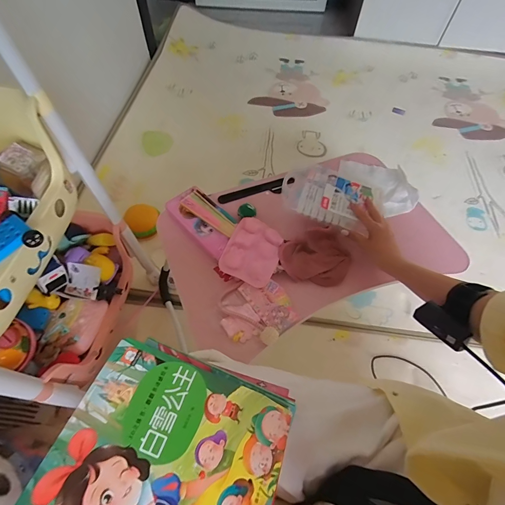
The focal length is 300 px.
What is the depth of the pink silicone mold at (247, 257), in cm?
58.7
